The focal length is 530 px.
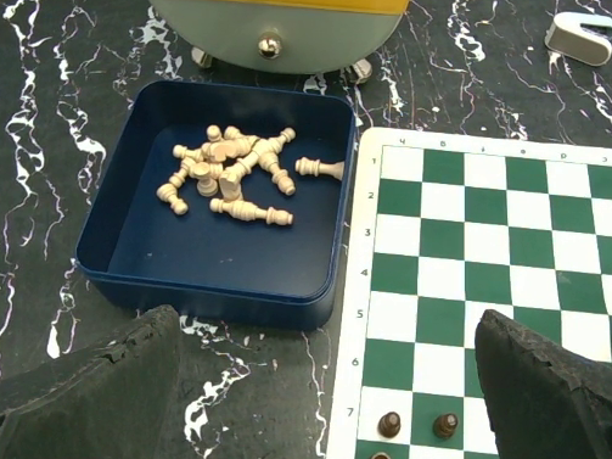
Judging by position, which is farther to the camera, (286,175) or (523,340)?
(286,175)

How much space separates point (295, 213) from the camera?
0.445 meters

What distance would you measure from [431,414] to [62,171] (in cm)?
37.4

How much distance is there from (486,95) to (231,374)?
353 millimetres

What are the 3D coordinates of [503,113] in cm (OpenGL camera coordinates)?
(18.8, 11.0, -49.6)

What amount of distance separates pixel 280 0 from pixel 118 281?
0.255 m

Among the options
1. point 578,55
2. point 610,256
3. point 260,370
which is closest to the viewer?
point 260,370

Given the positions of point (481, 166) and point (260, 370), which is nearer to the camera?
point (260, 370)

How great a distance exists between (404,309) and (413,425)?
0.283 feet

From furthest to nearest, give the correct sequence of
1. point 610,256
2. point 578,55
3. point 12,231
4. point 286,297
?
point 578,55 > point 12,231 > point 610,256 > point 286,297

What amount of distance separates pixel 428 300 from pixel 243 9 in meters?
0.282

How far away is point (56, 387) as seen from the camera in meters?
0.088

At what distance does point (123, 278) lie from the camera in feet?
1.192

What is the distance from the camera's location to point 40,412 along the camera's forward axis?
3.12 inches

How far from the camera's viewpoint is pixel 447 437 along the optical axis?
1.151 feet

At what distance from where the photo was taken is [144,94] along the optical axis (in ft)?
1.472

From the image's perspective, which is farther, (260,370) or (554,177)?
(554,177)

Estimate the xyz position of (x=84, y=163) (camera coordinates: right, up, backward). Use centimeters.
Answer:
(-19.7, 5.8, -48.5)

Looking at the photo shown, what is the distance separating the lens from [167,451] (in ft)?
1.173

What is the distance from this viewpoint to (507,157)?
1.540ft

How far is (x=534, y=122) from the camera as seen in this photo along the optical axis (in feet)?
1.608

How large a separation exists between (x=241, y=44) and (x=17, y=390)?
1.433 feet

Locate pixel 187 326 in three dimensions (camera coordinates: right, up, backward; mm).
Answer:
(-89, -75, -403)
